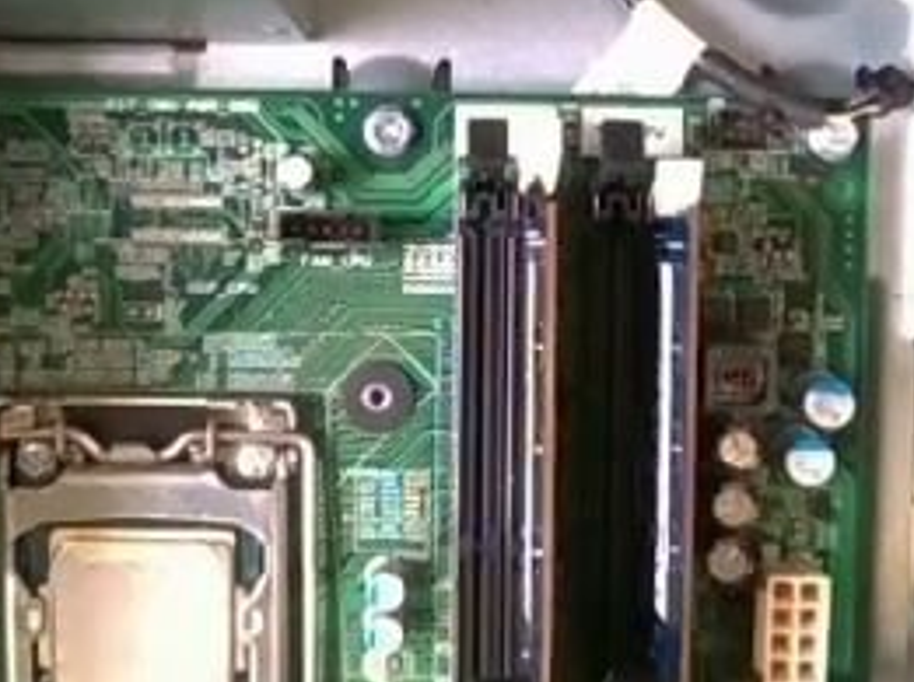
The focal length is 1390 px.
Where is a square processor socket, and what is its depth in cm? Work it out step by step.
Position in the image: (134, 645)
Endpoints: (47, 629), (236, 629)
Size in the image = 236 - 47 = 189 px
Actual size: about 3.1 cm
Distance from the camera = focal length * actual size / size in the image = 1390 * 3.1 / 189 = 22.8 cm
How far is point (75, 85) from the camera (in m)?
0.228
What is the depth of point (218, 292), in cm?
22.7
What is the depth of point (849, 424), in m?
0.230
